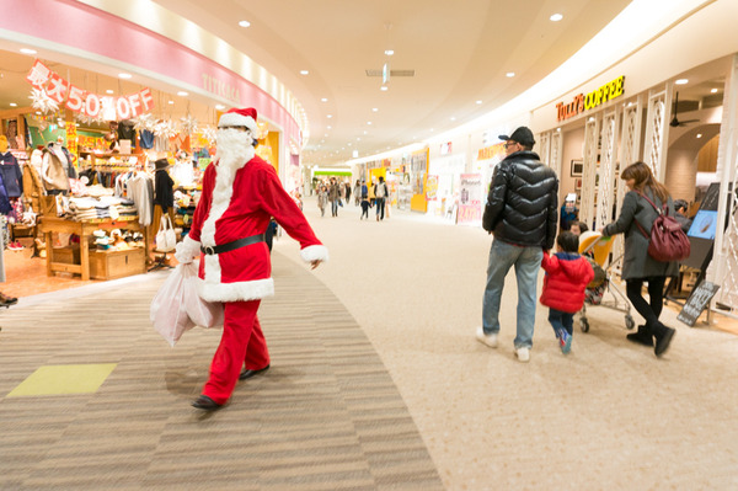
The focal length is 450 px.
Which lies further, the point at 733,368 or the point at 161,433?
the point at 733,368

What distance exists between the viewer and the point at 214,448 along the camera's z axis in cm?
216

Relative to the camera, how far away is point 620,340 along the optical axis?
383 centimetres

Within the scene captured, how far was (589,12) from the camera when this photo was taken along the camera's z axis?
237 inches

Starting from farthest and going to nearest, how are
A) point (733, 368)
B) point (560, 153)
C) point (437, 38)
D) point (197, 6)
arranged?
point (560, 153), point (437, 38), point (197, 6), point (733, 368)

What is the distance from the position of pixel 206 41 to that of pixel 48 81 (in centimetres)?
297

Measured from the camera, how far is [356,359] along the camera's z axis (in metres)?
3.29

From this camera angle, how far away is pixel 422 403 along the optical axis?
2.66 meters

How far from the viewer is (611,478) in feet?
6.55

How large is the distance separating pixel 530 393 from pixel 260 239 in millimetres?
1888

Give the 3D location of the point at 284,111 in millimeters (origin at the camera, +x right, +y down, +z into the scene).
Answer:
(-2309, -3674, 12438)

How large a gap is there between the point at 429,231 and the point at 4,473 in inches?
442

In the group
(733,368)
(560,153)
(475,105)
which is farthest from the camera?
(475,105)

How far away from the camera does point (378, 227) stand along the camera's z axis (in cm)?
1401

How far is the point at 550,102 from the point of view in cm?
996

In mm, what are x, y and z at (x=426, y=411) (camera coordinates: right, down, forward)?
(322, 935, 2555)

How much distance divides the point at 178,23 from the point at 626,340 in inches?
276

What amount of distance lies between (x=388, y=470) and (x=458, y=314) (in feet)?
8.68

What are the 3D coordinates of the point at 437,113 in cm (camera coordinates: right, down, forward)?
(218, -420, 1450)

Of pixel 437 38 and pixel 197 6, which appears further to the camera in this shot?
pixel 437 38

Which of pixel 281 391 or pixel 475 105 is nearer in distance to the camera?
pixel 281 391

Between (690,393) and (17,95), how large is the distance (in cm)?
1401

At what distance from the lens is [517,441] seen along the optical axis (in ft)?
7.47
